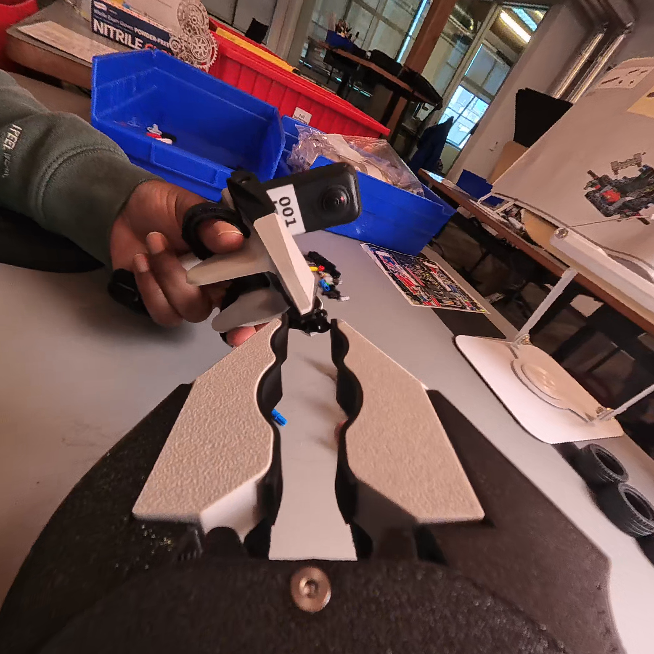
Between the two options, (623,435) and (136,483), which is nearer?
(136,483)

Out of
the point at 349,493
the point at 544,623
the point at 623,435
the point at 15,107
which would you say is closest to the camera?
the point at 544,623

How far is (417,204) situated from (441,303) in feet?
0.56

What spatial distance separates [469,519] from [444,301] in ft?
1.74

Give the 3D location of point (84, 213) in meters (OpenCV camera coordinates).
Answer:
(-0.170, -0.078, 0.235)

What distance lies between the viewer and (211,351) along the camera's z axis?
0.853 feet

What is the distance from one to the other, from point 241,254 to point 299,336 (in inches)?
5.90

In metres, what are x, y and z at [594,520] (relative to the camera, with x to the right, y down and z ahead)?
(0.238, 0.174, 0.302)

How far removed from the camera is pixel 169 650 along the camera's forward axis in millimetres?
40

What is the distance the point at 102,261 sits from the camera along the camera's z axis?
25.2 centimetres

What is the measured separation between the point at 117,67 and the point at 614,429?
0.77m

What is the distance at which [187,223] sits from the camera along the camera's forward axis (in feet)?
0.61

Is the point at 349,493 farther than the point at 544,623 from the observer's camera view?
Yes

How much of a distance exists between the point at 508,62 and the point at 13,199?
277.26 inches

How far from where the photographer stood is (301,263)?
0.550 ft

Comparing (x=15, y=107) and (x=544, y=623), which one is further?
(x=15, y=107)

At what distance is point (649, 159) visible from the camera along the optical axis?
0.39 meters

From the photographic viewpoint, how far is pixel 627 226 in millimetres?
377

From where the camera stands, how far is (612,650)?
4.6 cm

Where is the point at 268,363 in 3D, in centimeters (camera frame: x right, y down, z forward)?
(-1.8, 1.2, 10.2)

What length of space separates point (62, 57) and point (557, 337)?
332.3cm

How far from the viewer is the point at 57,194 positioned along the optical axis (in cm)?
23.4

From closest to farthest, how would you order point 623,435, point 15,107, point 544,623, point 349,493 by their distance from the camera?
point 544,623 < point 349,493 < point 15,107 < point 623,435
